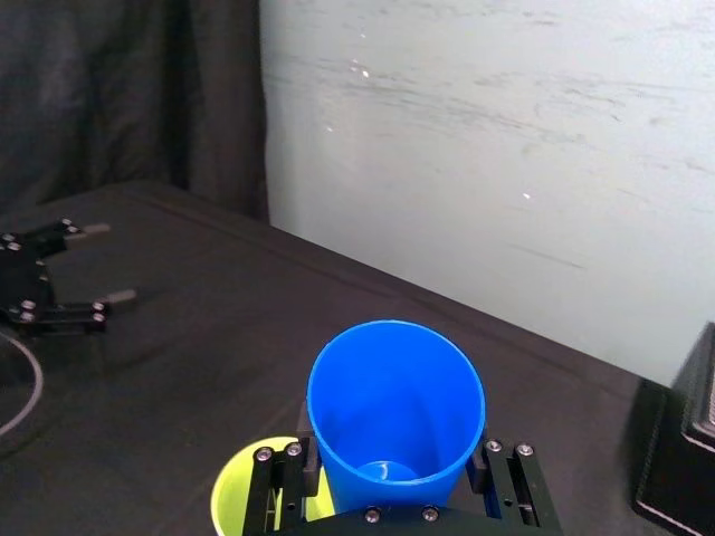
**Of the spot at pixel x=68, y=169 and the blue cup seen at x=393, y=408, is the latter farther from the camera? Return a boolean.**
False

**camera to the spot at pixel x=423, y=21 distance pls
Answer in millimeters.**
About 662 mm

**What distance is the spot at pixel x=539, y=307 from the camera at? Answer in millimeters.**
About 748 mm

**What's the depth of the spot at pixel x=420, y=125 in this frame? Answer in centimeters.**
About 73.9 cm

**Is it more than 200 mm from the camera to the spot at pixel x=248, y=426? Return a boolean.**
True

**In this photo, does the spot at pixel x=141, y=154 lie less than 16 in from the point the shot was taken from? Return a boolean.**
False

